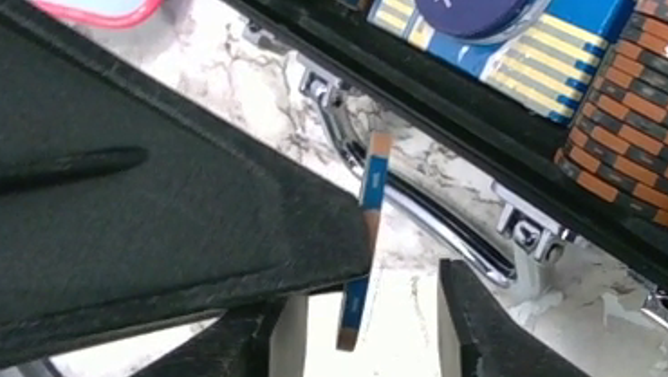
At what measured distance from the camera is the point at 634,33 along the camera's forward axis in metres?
0.180

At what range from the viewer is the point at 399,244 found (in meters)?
0.288

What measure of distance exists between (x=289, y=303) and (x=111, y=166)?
0.108 ft

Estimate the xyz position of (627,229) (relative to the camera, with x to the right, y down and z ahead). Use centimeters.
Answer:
(7.2, 1.0, 18.6)

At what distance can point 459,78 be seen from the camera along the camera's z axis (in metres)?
0.244

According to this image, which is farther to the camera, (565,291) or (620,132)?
(565,291)

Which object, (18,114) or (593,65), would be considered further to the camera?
(593,65)

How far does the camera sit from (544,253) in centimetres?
20.8

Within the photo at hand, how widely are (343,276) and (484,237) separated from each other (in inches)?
5.92

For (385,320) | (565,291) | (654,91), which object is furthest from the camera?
(385,320)

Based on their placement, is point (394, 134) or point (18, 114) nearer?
point (18, 114)

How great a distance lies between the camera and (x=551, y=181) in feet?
0.662

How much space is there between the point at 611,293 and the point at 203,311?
151 millimetres

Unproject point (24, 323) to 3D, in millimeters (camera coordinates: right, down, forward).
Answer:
(-40, 18, 107)

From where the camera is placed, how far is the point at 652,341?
214mm

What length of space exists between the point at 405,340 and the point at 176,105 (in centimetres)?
18.4

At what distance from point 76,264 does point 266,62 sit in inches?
10.20

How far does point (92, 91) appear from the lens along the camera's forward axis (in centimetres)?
11.6

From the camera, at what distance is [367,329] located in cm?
29.5

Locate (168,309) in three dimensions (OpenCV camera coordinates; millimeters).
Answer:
(-22, 17, 111)

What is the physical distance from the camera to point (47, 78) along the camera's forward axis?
115 millimetres

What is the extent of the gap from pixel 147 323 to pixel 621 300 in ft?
0.516

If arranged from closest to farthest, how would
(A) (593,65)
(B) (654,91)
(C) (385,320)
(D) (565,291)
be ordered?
(B) (654,91), (A) (593,65), (D) (565,291), (C) (385,320)
